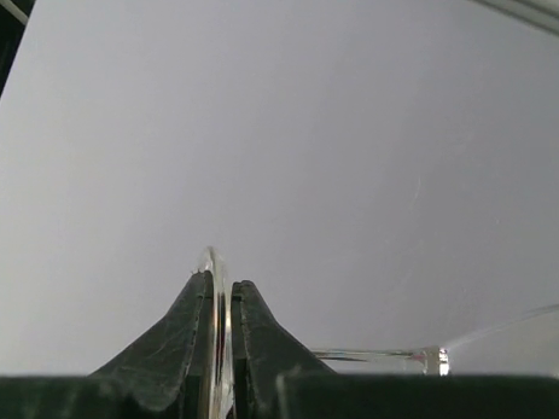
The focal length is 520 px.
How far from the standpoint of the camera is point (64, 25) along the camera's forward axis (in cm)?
73.1

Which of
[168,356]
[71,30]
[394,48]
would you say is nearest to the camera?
[168,356]

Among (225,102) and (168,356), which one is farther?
(225,102)

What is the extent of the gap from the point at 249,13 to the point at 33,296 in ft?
1.73

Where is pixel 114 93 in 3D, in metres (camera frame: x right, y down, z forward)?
(-0.241, -0.169, 0.746)

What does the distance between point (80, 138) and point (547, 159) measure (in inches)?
27.80

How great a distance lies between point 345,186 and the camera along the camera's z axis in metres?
0.80

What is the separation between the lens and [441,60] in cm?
80.6

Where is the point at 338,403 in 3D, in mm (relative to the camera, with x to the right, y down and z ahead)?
(4, 12, 33)

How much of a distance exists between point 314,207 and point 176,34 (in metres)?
0.32

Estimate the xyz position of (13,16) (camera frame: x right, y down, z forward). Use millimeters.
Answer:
(-1362, -991, 2580)

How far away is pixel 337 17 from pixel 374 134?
180 mm

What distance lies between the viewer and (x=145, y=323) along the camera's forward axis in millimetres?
774

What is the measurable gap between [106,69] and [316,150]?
1.080 ft

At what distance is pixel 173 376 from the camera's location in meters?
0.08

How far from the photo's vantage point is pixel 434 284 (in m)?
0.83

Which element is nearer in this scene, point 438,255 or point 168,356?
point 168,356

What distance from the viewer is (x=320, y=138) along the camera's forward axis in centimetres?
79.0

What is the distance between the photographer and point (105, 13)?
73.8cm

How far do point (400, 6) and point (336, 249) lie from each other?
370 millimetres

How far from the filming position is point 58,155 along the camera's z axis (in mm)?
740

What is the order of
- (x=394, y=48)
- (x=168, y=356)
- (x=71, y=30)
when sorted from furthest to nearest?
(x=394, y=48), (x=71, y=30), (x=168, y=356)
